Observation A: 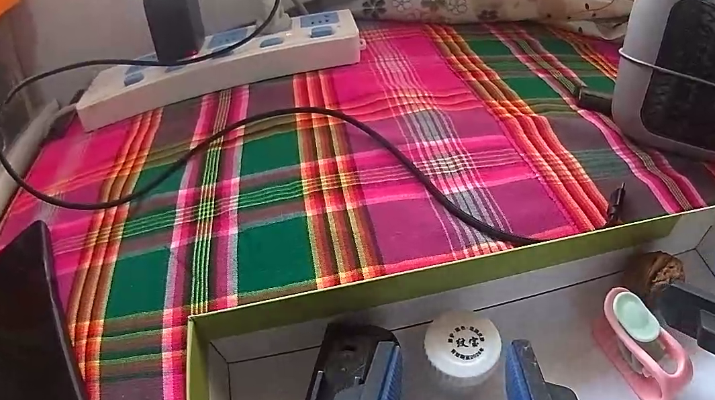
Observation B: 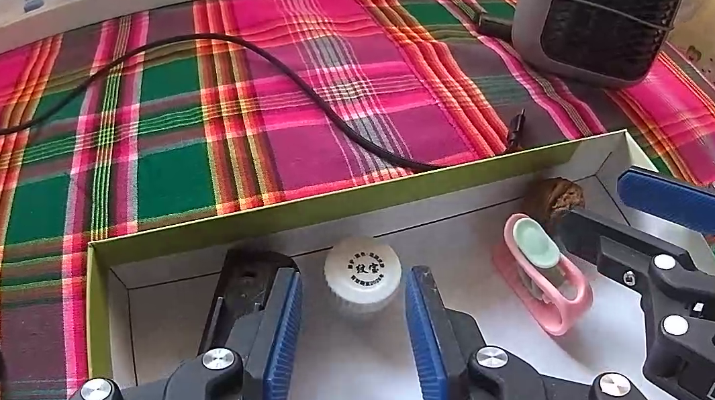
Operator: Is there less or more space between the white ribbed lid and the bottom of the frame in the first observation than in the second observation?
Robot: Less.
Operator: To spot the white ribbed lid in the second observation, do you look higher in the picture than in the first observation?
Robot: Yes.
